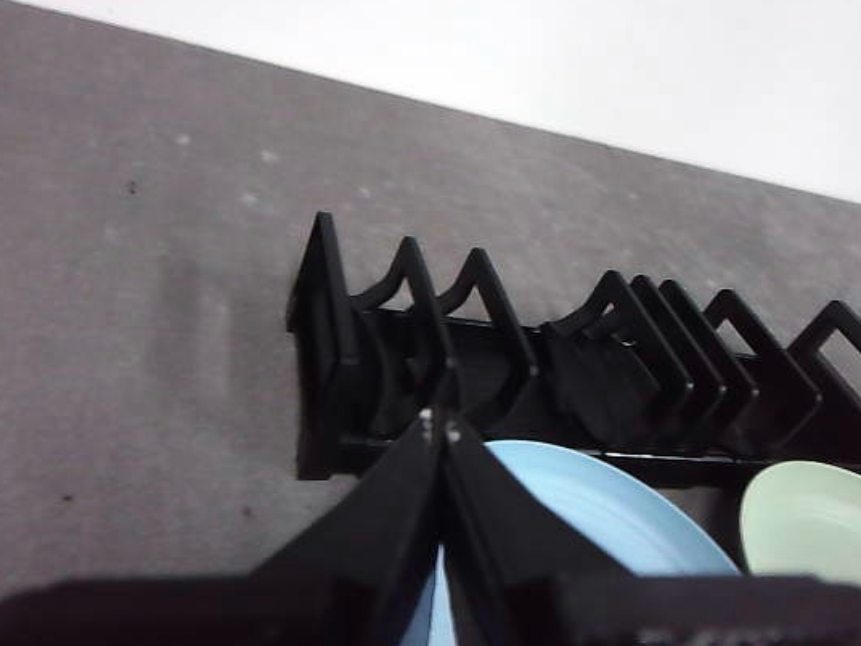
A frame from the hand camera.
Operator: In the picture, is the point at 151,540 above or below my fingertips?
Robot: In the picture, the point at 151,540 is below the fingertips.
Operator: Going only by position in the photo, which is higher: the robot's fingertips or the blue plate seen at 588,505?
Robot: The robot's fingertips are higher in the photo.
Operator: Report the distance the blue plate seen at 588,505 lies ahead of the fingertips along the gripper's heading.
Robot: Close to 0.205 meters.
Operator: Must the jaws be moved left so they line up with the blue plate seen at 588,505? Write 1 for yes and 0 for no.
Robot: 0
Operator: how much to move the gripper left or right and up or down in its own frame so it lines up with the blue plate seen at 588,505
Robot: Shift 0.078 meters right and 0.169 meters down.
